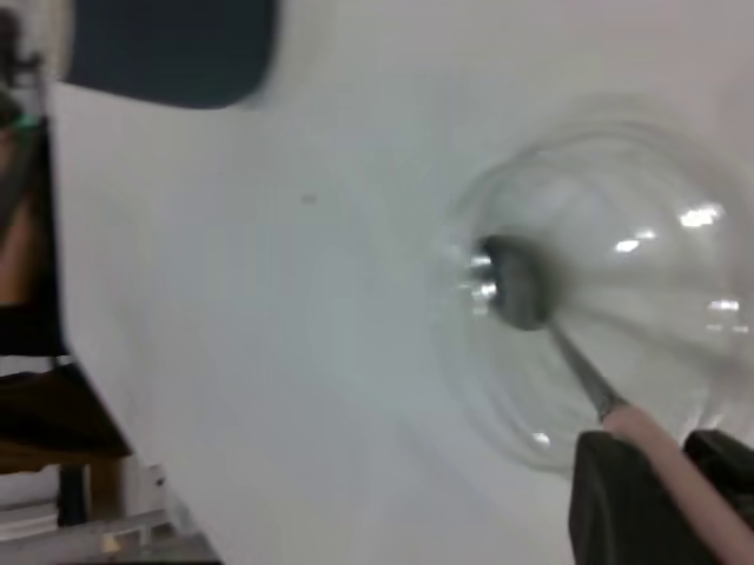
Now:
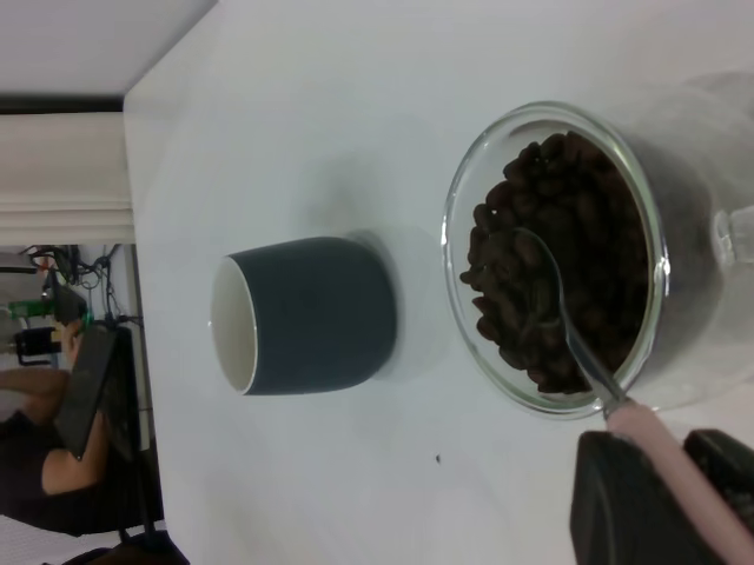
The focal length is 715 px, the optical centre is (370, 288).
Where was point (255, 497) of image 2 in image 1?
[129, 280]
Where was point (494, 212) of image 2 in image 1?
out of view
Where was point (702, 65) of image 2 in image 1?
out of view
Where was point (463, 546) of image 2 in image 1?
[312, 298]
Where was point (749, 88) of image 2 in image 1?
out of view
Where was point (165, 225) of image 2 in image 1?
out of view
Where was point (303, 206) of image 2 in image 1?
out of view
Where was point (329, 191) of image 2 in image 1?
out of view
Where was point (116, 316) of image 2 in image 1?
[41, 115]
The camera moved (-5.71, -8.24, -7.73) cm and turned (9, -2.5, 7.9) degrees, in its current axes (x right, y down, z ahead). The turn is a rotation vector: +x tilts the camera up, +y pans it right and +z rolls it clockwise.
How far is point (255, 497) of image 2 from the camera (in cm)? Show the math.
Same point in image 1: (129, 280)
Lens distortion: small
Without the rotation = (129, 280) rotated by (-9, 2.5, -7.9) degrees = (169, 423)
Disparity in x = 169 - 255 = -86 px
Pixels from centre = 169 - 370 = -201 px
Depth = (focal length * move right - pixels from centre * move ahead) / disparity = (715 * (-5.71) - (-201) * (-7.73)) / (-86) = (-4082.65 - 1553.73) / (-86) = -5636.38 / (-86) = 65.5 cm
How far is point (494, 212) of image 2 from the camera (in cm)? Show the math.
Same point in image 1: out of view, so can't triangulate
Depth by eye ~ 22.8 cm
